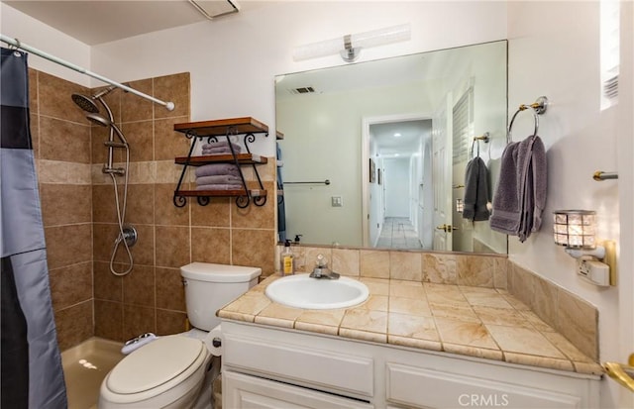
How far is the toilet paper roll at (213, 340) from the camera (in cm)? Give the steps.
Endpoints: (216, 326), (217, 356)
True size: about 13.6 cm
Size in pixels = sqrt((217 - 216)^2 + (356 - 326)^2) = 30 px
Focal length: about 270 px
Depth = focal length * true size / size in pixels = 270 * 13.6 / 30 = 122.4 cm
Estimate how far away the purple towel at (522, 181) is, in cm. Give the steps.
Endpoints: (534, 134), (513, 236)
True size: about 37.0 cm
Size in pixels = sqrt((534 - 513)^2 + (236 - 134)^2) = 104 px
Depth = focal length * true size / size in pixels = 270 * 37.0 / 104 = 96.1 cm
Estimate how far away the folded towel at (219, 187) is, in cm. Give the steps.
Endpoints: (196, 187), (242, 186)
True size: about 26.6 cm
Size in pixels = sqrt((242 - 196)^2 + (187 - 186)^2) = 46 px
Depth = focal length * true size / size in pixels = 270 * 26.6 / 46 = 156.1 cm
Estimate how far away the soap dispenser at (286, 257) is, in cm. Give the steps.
Endpoints: (287, 239), (287, 275)
True size: about 20.1 cm
Size in pixels = 275 - 239 = 36 px
Depth = focal length * true size / size in pixels = 270 * 20.1 / 36 = 150.8 cm
